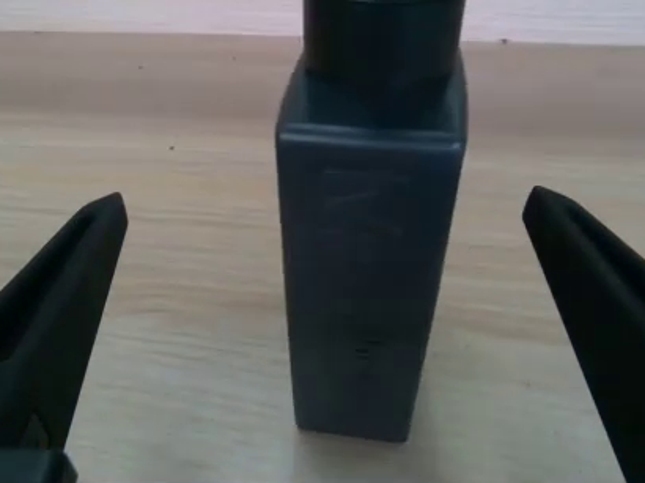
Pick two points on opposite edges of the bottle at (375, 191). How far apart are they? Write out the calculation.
Real size ≈ 3.4 cm
Endpoints: (279, 188), (456, 195)
Apparent size = √((456 − 279)² + (195 − 188)²) = 177 px
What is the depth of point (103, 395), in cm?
18.7
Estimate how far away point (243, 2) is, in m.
0.395
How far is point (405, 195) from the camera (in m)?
0.099
